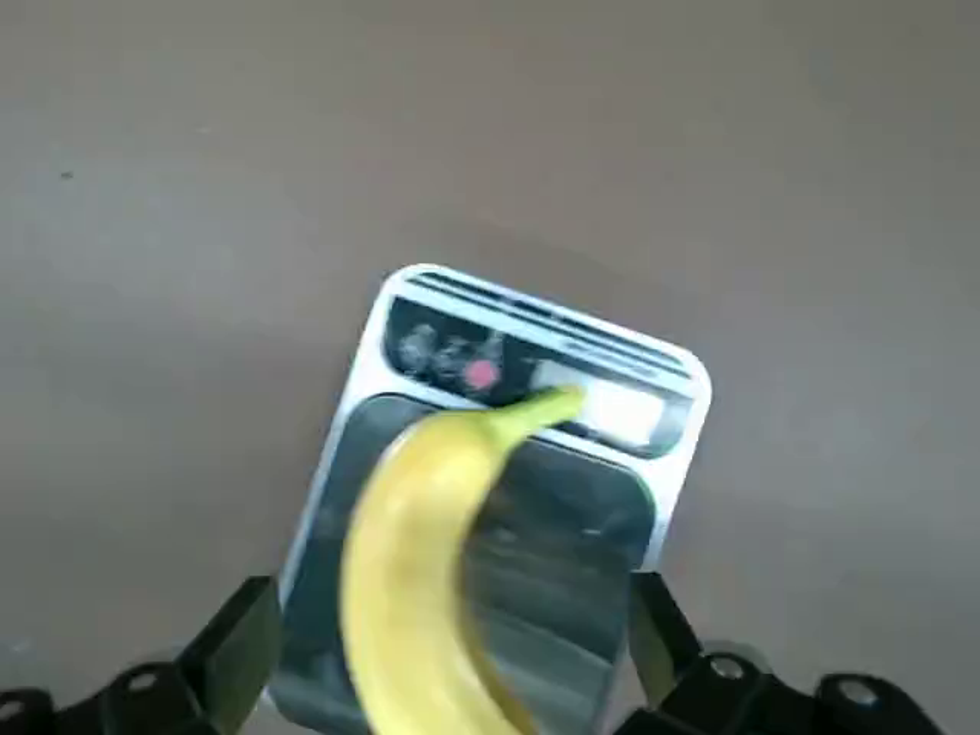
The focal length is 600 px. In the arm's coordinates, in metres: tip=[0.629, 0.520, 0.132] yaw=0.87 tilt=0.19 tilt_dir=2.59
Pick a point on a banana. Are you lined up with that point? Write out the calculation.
Banana: pixel (423, 677)
Spot straight below the gripper: (479, 514)
Offset right in the picture: about -0.018 m
Offset up in the picture: about -0.047 m
Picture right, in the arm's axes = (cos(yaw), sin(yaw)) = (cos(0.87), sin(0.87)) = (0.645, 0.764)
Picture up, in the arm's axes = (-sin(yaw), cos(yaw)) = (-0.764, 0.645)
Move = offset right * picture right + offset up * picture up = -0.018 * (0.645, 0.764) + (-0.047) * (-0.764, 0.645) = (0.024, -0.044) m
Goal = tip + move = (0.629, 0.520) + (0.024, -0.044) = (0.653, 0.476) m
Distance to move = sqrt(0.024^2 + (-0.044)^2) = 0.050 m
Lined up (within 0.02 m)? 0.050 >= 0.02, so no
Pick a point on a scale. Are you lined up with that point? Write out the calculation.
Scale: pixel (576, 513)
Spot straight below the gripper: (479, 514)
Offset right in the picture: about 0.041 m
Offset up in the picture: about -0.001 m
Picture right, in the arm's axes = (cos(yaw), sin(yaw)) = (cos(0.87), sin(0.87)) = (0.645, 0.764)
Picture up, in the arm's axes = (-sin(yaw), cos(yaw)) = (-0.764, 0.645)
Move = offset right * picture right + offset up * picture up = 0.041 * (0.645, 0.764) + (-0.001) * (-0.764, 0.645) = (0.027, 0.031) m
Goal = tip + move = (0.629, 0.520) + (0.027, 0.031) = (0.656, 0.551) m
Distance to move = sqrt(0.027^2 + 0.031^2) = 0.041 m
Lined up (within 0.02 m)? 0.041 >= 0.02, so no
